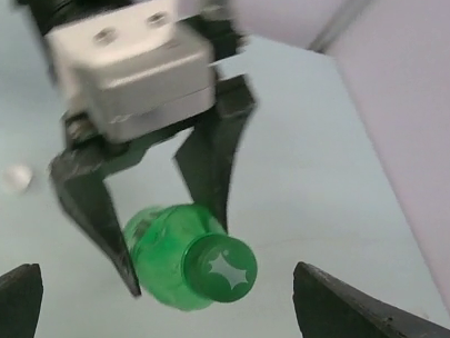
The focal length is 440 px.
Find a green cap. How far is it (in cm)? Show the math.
Pixel: (220, 268)
Opposite edges: (184, 255), (254, 280)
Size in the image = √((254 − 184)² + (280 − 255)²) = 74 px
True size ≈ 3.4 cm
Depth = focal length × true size / size in the image = 440 × 3.4 / 74 = 20.2 cm
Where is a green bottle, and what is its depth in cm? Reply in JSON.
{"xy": [190, 264], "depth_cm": 20.0}
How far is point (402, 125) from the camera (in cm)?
76.2
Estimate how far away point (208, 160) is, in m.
0.246
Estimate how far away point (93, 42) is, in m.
0.145
